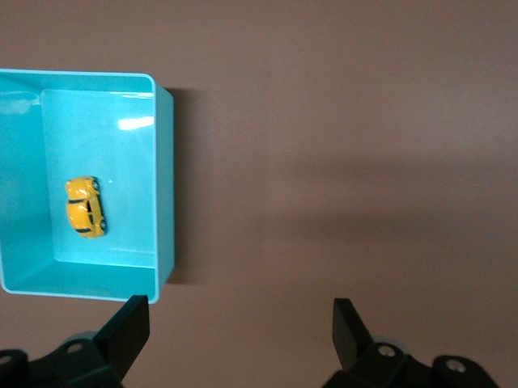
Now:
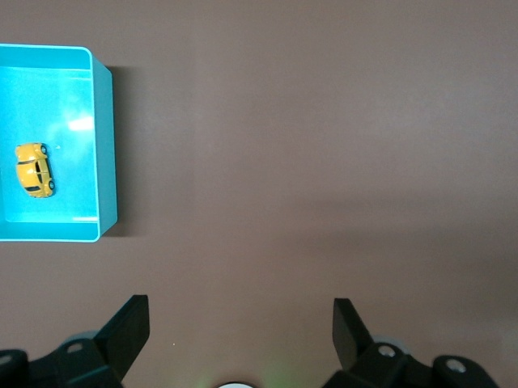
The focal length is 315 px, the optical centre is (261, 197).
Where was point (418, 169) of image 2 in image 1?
out of view
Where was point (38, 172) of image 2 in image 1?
[89, 212]
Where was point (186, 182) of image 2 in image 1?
[256, 225]
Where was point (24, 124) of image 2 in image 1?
[75, 155]
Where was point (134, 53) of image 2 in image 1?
[200, 72]
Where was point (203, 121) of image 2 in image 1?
[280, 154]
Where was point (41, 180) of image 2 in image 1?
[92, 221]
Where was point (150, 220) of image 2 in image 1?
[212, 267]
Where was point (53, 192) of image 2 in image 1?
[104, 233]
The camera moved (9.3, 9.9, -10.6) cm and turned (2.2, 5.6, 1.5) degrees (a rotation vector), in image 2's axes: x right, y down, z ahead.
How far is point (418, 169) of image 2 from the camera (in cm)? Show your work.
Same point in image 1: out of view, so can't triangulate
Depth ≈ 65.5 cm
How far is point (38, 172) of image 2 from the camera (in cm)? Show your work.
Same point in image 1: (89, 212)
Lens distortion: small
With the camera's turn undone = (89, 212) rotated by (-2.2, -5.6, -1.5) degrees = (47, 231)
Disparity in y = 231 - 172 = 59 px
Pixels from centre = 231 - 197 = 34 px
Depth = (focal length * move down - pixels from centre * move ahead) / disparity = (315 * 9.9 - 34 * (-10.6)) / 59 = (3118.5 - (-360.4)) / 59 = 3478.9 / 59 = 59.0 cm
